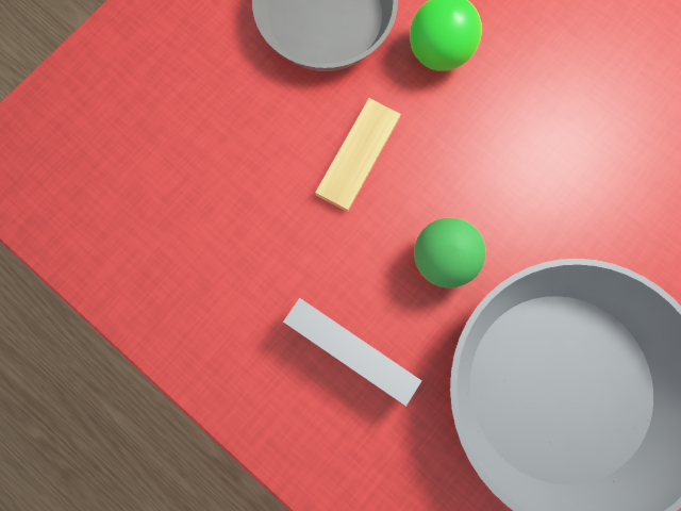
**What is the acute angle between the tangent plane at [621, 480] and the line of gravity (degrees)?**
Roughly 33 deg

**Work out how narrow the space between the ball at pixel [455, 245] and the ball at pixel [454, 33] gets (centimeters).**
Roughly 9cm

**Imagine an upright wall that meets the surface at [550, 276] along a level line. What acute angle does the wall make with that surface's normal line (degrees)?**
Roughly 65 deg

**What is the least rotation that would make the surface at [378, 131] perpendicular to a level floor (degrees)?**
Roughly 90 deg

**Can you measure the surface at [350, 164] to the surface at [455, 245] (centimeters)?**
Roughly 9cm

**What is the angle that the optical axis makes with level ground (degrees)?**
Roughly 80 deg

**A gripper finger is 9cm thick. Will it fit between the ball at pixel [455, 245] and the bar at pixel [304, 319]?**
No

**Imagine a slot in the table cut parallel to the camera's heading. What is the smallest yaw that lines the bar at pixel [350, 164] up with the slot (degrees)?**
Roughly 27 deg

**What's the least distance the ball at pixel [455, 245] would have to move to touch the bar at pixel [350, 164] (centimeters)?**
Roughly 5cm

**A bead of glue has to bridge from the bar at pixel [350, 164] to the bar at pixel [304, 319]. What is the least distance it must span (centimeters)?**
Roughly 6cm

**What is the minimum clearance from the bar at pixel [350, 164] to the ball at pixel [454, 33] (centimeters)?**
Roughly 3cm

